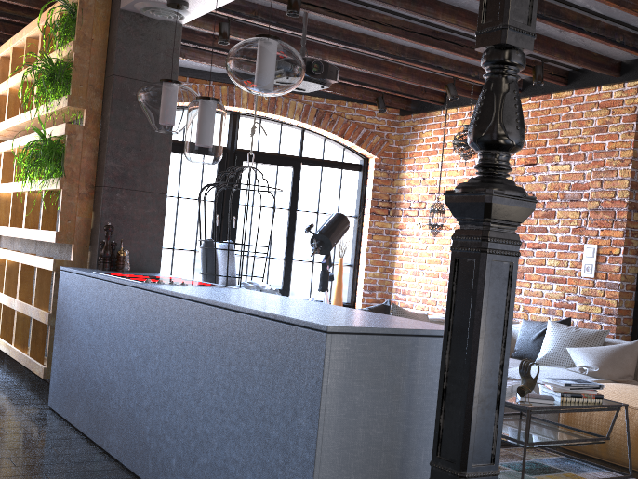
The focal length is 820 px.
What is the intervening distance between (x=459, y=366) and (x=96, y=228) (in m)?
3.30

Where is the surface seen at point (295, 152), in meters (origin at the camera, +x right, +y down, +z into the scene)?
(-1.31, -4.86, 46.26)

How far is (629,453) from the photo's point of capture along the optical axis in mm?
4282

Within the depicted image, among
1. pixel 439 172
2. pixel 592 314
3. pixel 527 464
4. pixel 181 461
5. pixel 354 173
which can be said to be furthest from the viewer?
pixel 354 173

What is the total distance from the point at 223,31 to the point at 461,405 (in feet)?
14.4

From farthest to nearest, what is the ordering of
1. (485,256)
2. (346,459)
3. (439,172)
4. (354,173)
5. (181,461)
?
(354,173) → (439,172) → (181,461) → (346,459) → (485,256)

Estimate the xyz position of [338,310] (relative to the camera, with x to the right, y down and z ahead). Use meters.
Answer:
(0.08, 0.27, 3.19)

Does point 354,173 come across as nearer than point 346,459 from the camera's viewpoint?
No

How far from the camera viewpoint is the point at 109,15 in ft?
17.0

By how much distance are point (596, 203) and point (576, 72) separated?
1091 millimetres

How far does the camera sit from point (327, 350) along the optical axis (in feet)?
7.93

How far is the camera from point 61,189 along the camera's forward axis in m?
5.09

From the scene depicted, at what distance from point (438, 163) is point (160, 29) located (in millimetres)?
3590

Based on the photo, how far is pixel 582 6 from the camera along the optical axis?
5083mm

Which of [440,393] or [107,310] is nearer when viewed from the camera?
[440,393]

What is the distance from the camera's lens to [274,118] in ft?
27.8

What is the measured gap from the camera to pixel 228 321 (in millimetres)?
2972

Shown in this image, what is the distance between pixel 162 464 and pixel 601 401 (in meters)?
2.29

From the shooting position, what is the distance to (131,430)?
3.71 metres

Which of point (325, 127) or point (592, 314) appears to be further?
point (325, 127)

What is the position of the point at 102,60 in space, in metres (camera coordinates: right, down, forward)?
(-1.33, -1.09, 5.17)

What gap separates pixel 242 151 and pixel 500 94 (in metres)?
6.30

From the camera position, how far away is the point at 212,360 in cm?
306
